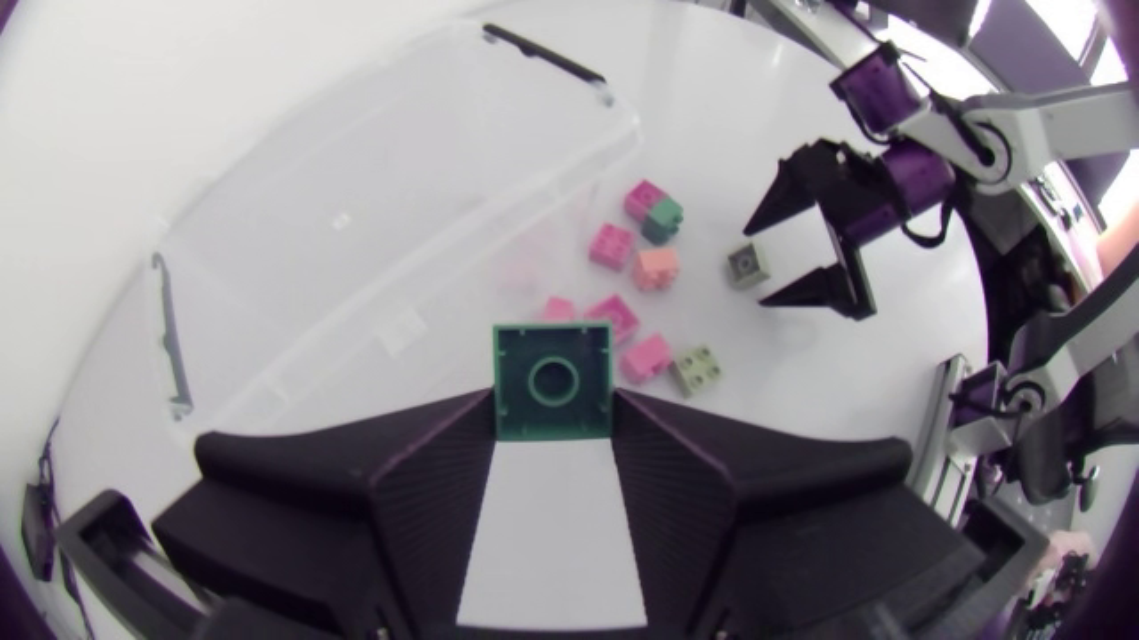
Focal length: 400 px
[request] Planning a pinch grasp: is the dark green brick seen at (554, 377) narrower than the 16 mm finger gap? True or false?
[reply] False.
